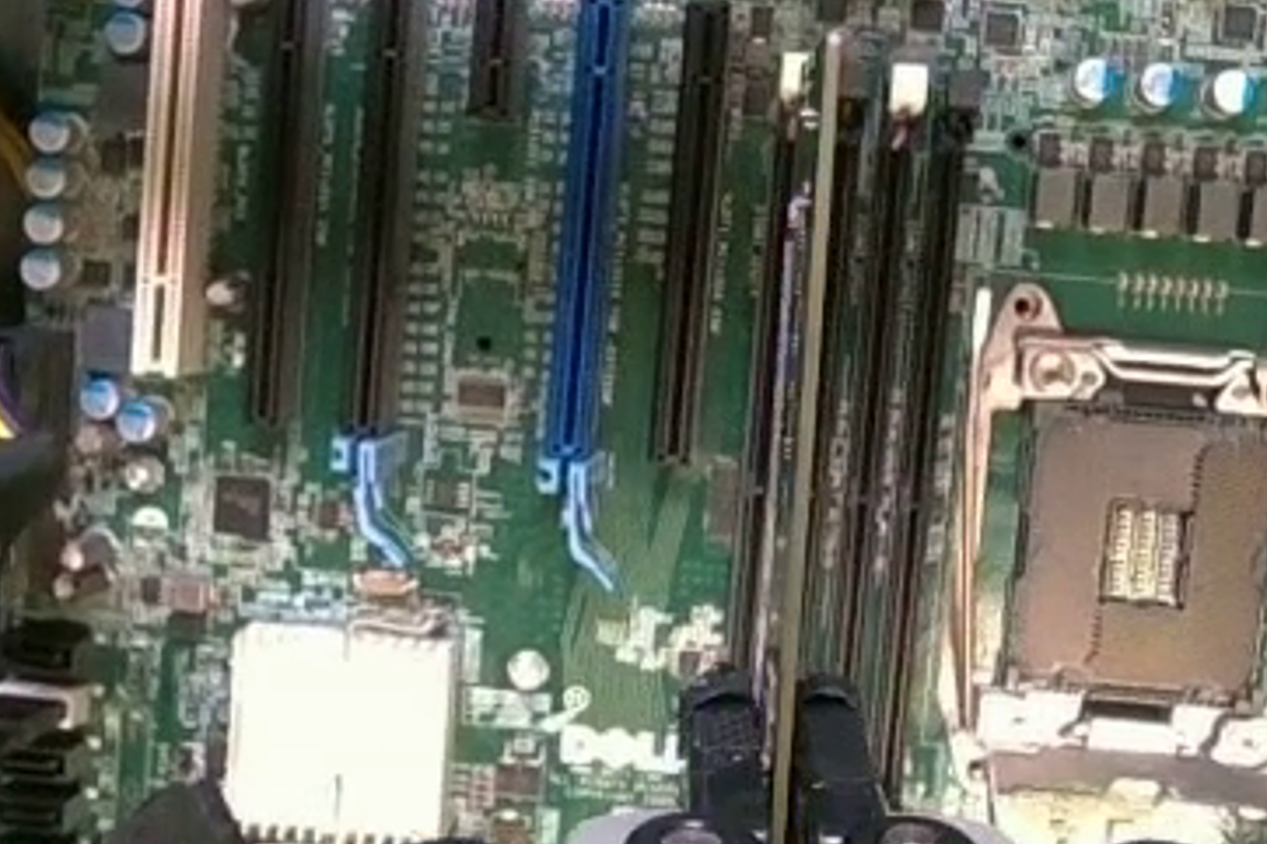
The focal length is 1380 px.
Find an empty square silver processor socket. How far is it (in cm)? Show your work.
Location: (1132, 541)
Edges: (1145, 753), (1165, 341)
Span in pixels = √((1165 - 1145)² + (753 - 341)²) = 412 px
Physical span ≈ 8.2 cm
Distance = focal length · physical span / span in pixels = 1380 · 8.2 / 412 = 27.5 cm
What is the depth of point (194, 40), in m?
0.263
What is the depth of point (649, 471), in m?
0.279
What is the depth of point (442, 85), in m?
0.277
